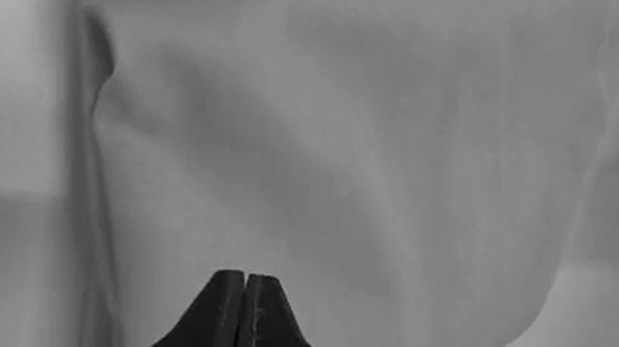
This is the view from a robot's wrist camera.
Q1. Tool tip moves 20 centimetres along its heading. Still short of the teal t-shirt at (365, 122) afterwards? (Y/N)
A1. N

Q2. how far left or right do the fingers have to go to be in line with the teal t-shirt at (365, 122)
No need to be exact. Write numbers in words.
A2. right: three centimetres

